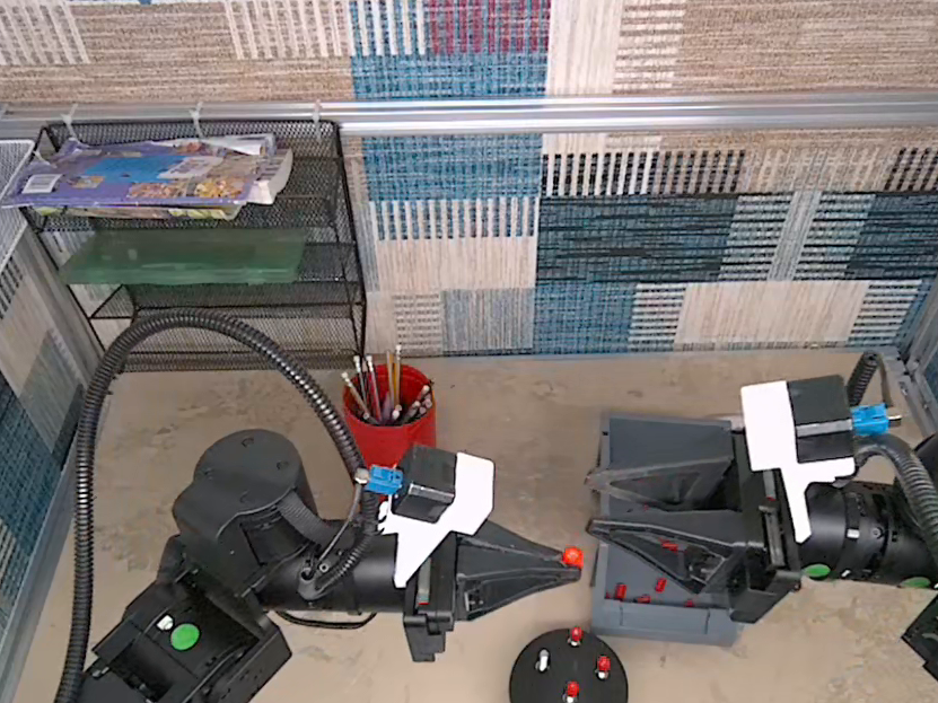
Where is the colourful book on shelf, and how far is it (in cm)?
(198, 176), 83.6 cm
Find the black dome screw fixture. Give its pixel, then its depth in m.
(570, 687), 0.784 m
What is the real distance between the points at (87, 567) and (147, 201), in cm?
44.9
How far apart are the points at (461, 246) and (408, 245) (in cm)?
7.0
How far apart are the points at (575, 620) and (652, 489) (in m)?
0.498
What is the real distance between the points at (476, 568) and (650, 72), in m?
0.685
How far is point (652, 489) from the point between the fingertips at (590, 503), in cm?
4.7
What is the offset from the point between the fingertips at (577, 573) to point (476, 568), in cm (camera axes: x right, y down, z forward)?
-6.1, -0.8, -2.9
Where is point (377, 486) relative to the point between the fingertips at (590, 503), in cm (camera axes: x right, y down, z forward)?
-11.4, -1.1, -3.6
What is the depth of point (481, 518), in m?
0.443
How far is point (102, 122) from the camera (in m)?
0.938
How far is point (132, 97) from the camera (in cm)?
94.8
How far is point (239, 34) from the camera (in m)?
0.894
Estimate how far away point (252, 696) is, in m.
0.492
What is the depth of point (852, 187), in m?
1.064
